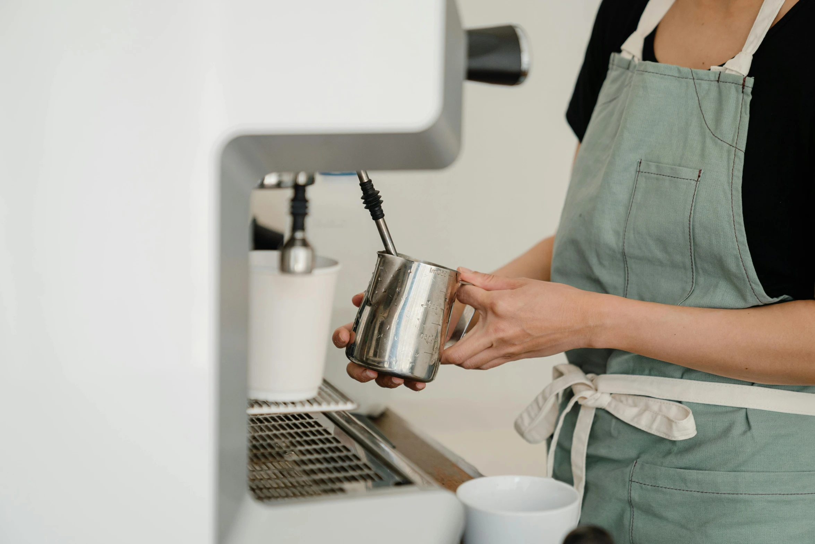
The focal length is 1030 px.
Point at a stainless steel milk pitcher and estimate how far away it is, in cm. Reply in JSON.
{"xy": [406, 318], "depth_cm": 85.0}
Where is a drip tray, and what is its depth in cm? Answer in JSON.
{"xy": [321, 458], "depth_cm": 89.2}
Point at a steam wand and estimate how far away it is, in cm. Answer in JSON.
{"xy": [376, 209], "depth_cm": 86.7}
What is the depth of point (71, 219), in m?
0.70
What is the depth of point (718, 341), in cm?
98.9
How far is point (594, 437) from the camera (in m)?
1.15
